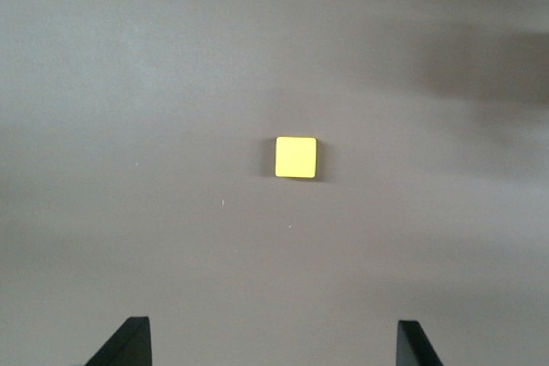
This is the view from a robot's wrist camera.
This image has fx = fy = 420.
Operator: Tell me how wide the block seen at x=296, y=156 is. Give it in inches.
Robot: The block seen at x=296, y=156: about 2.1in.
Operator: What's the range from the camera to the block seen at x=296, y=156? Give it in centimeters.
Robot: I'd estimate 52.2cm.
